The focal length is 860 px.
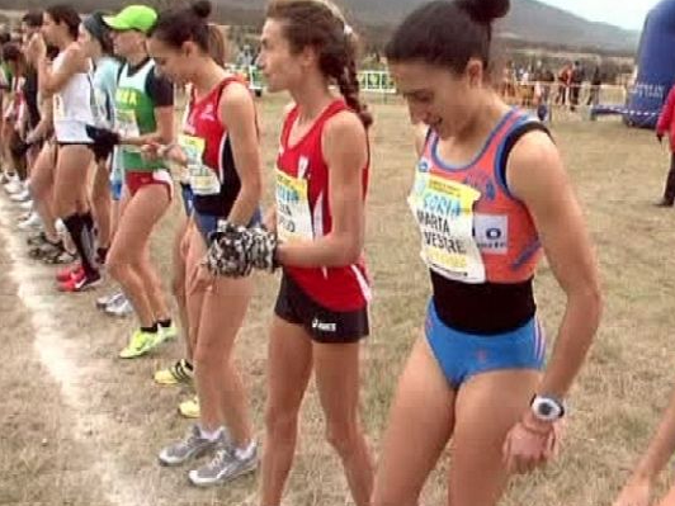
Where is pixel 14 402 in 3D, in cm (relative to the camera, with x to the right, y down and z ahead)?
(-172, 80, 458)

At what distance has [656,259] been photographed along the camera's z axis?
7.81 metres

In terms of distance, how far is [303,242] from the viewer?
8.88 ft

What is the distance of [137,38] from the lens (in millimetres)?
4822

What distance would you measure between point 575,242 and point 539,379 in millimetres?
396

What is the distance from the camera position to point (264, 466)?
10.3 ft

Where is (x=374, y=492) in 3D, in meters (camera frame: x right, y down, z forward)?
(0.11, 0.71, 2.54)

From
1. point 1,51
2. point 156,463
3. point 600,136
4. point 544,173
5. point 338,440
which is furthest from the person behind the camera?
point 600,136

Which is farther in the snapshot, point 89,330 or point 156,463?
point 89,330

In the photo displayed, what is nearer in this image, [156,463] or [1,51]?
[156,463]

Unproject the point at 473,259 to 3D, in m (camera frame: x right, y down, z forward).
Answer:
(0.35, 0.02, 2.20)

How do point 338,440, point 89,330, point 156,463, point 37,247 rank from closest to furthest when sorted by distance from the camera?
1. point 338,440
2. point 156,463
3. point 89,330
4. point 37,247

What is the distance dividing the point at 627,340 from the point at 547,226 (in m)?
3.86

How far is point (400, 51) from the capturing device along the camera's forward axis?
212 centimetres

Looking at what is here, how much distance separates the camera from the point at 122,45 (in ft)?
15.9

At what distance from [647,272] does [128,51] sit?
4.77 m

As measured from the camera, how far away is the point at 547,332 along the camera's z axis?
225 inches

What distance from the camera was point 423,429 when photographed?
2.36m

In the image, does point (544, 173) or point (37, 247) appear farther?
point (37, 247)

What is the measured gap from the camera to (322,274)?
2817 millimetres

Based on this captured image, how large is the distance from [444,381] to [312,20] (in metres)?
1.21

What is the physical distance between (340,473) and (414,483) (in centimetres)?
147

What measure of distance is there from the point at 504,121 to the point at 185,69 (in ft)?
6.06
